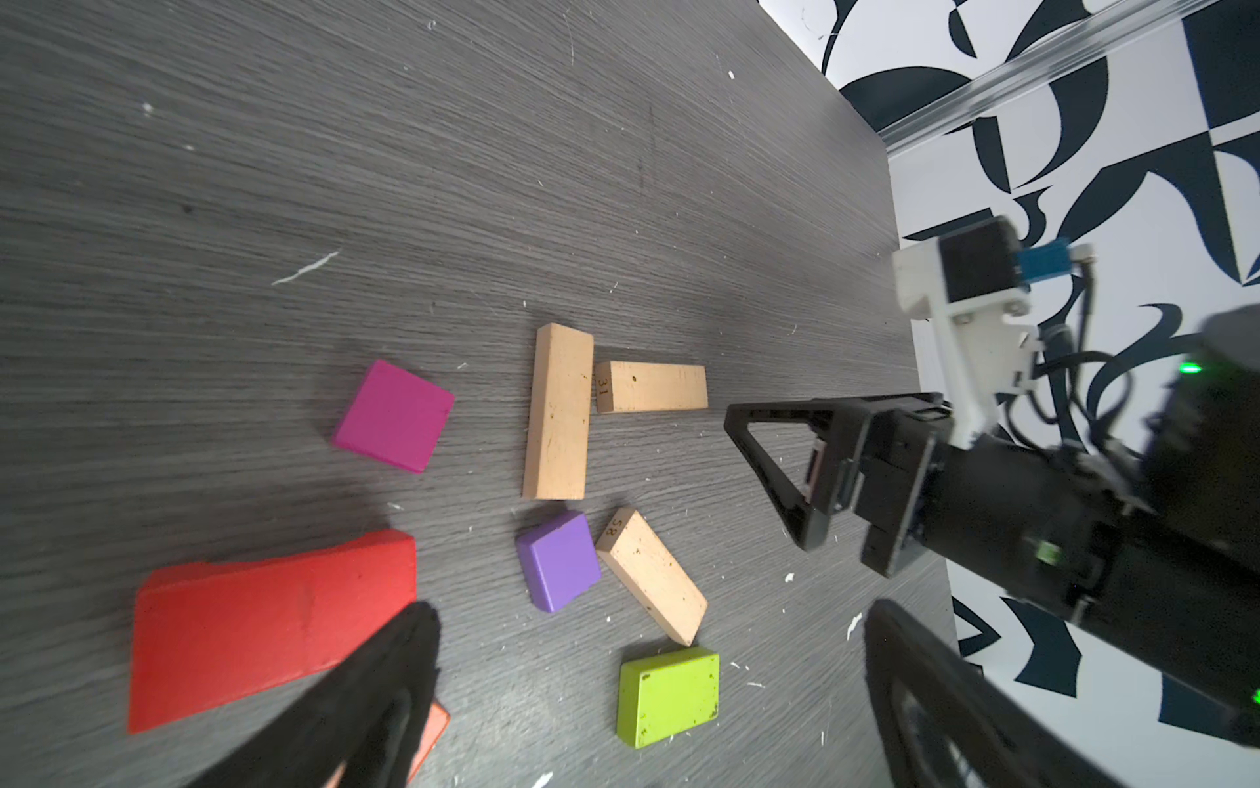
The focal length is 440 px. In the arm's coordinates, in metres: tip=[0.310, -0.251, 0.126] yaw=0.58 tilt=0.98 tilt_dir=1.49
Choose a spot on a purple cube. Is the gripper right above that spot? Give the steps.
Purple cube: pixel (560, 560)
Where the gripper would land: (449, 570)
Gap right in the picture ≈ 0.042 m
Gap up in the picture ≈ 0.001 m
Picture right, in the arm's axes = (cos(yaw), sin(yaw)) = (cos(0.58), sin(0.58)) = (0.836, 0.548)
Picture up, in the arm's axes = (-sin(yaw), cos(yaw)) = (-0.548, 0.836)
Move = gap right × picture right + gap up × picture up = 0.042 × (0.836, 0.548) + 0.001 × (-0.548, 0.836) = (0.035, 0.024) m
Target = tip + move = (0.310, -0.251) + (0.035, 0.024) = (0.345, -0.227) m
Length of the move = √(0.035² + 0.024²) = 0.042 m
Lined up (within 0.02 m)? 0.042 ≥ 0.02, so no
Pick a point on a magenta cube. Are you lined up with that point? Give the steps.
Magenta cube: pixel (394, 417)
Where the gripper would land: (449, 570)
Gap right in the picture ≈ -0.031 m
Gap up in the picture ≈ 0.051 m
Picture right, in the arm's axes = (cos(yaw), sin(yaw)) = (cos(0.58), sin(0.58)) = (0.836, 0.548)
Picture up, in the arm's axes = (-sin(yaw), cos(yaw)) = (-0.548, 0.836)
Move = gap right × picture right + gap up × picture up = -0.031 × (0.836, 0.548) + 0.051 × (-0.548, 0.836) = (-0.054, 0.026) m
Target = tip + move = (0.310, -0.251) + (-0.054, 0.026) = (0.256, -0.225) m
Length of the move = √((-0.054)² + 0.026²) = 0.060 m
Lined up (within 0.02 m)? 0.060 ≥ 0.02, so no
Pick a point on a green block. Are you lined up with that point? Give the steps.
Green block: pixel (669, 695)
Where the gripper would land: (449, 570)
Gap right in the picture ≈ 0.110 m
Gap up in the picture ≈ -0.065 m
Picture right, in the arm's axes = (cos(yaw), sin(yaw)) = (cos(0.58), sin(0.58)) = (0.836, 0.548)
Picture up, in the arm's axes = (-sin(yaw), cos(yaw)) = (-0.548, 0.836)
Move = gap right × picture right + gap up × picture up = 0.110 × (0.836, 0.548) + (-0.065) × (-0.548, 0.836) = (0.128, 0.006) m
Target = tip + move = (0.310, -0.251) + (0.128, 0.006) = (0.438, -0.245) m
Length of the move = √(0.128² + 0.006²) = 0.128 m
Lined up (within 0.02 m)? 0.128 ≥ 0.02, so no
